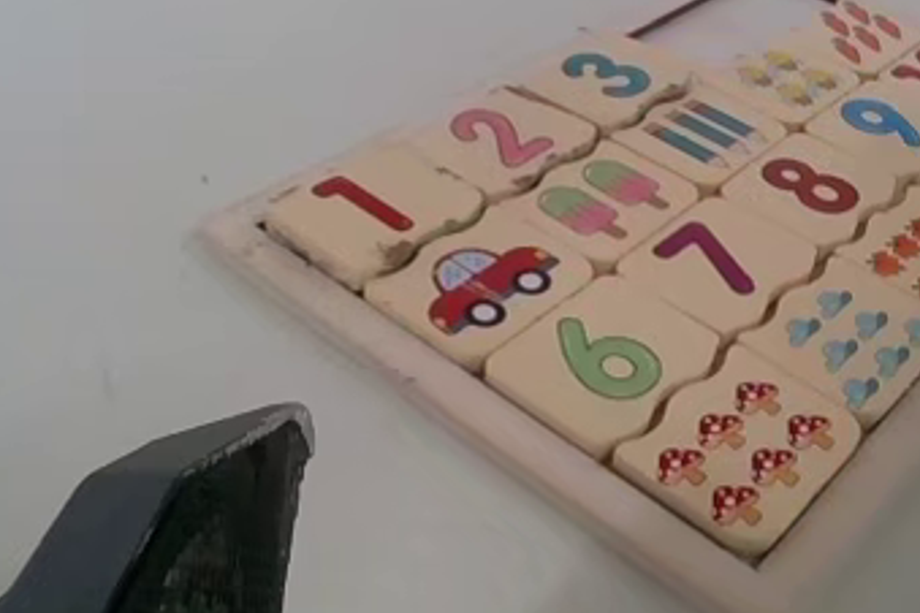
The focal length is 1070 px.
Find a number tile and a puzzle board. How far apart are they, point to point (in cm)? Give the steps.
Number tile: pixel (744, 448), depth ≈ 17.0 cm
Puzzle board: pixel (701, 269), depth ≈ 20.2 cm
Gap across the image ≈ 3.0 cm
Depth gap = 20.2 − 17.0 = 3.2 cm
Total distance = √(gap across the image² + depth gap²) = √(3.0² + 3.2²) = 4.4 cm
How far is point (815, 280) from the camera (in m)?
0.205
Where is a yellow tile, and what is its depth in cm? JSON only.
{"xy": [492, 278], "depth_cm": 19.3}
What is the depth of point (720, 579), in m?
0.155
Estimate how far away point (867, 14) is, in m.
0.293
